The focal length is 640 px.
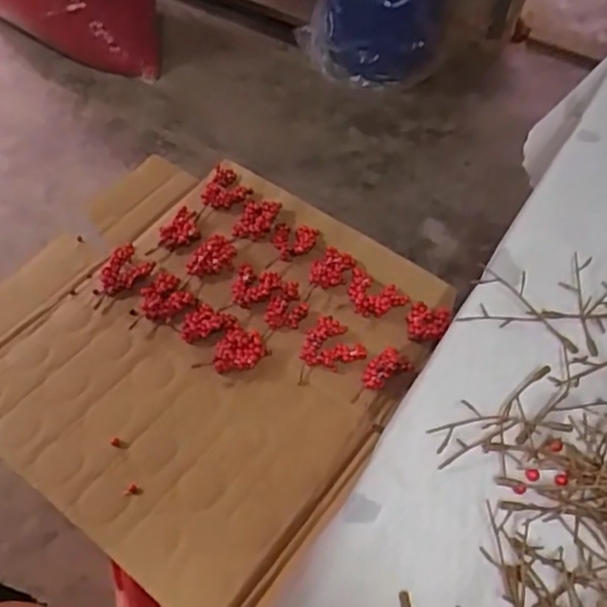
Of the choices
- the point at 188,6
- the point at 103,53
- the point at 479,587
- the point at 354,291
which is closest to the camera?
the point at 479,587

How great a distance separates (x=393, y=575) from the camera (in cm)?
32.9

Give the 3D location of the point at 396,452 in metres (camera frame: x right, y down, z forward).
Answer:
(0.054, 0.086, 0.368)

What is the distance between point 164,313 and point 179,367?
0.072 m

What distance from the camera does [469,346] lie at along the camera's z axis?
42.3 centimetres

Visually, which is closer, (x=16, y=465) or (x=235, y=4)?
(x=16, y=465)

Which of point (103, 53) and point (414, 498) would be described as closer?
point (414, 498)

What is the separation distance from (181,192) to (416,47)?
1312 mm

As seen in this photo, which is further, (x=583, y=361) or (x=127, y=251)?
(x=127, y=251)

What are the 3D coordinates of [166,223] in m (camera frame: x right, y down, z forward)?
(-0.177, -0.103, 0.828)

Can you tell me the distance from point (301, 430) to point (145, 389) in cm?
17.8

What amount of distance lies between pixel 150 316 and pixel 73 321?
0.092m

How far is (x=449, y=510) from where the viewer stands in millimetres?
351

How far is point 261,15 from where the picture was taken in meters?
2.127

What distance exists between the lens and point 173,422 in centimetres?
67.6

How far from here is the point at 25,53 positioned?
81.29 inches

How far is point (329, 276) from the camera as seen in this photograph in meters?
0.794

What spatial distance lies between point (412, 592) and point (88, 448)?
0.430 meters

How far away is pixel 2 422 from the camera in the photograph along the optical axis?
26.54 inches

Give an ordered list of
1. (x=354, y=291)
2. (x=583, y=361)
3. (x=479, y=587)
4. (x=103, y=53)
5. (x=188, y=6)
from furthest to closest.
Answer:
(x=188, y=6) → (x=103, y=53) → (x=354, y=291) → (x=583, y=361) → (x=479, y=587)

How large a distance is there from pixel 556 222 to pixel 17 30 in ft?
7.014

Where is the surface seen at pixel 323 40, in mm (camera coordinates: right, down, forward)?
(60, -797, 1944)

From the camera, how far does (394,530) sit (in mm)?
342
